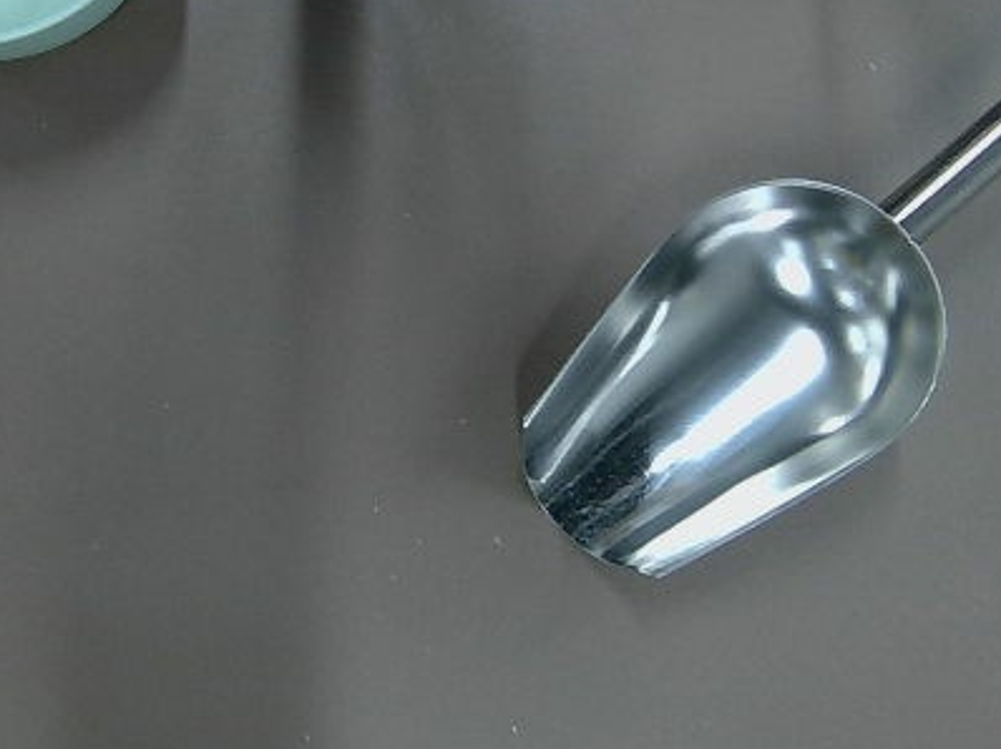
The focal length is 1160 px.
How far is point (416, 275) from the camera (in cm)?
42.7
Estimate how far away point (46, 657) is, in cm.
40.2
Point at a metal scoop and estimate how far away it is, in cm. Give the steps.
Position in the image: (768, 355)
Opposite edges: (744, 190), (935, 380)
Span in pixels = sqrt((935 - 744)^2 + (380 - 190)^2) = 269 px
True span: about 8.7 cm
Depth = focal length * true span / span in pixels = 1160 * 8.7 / 269 = 37.5 cm
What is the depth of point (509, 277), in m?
0.427
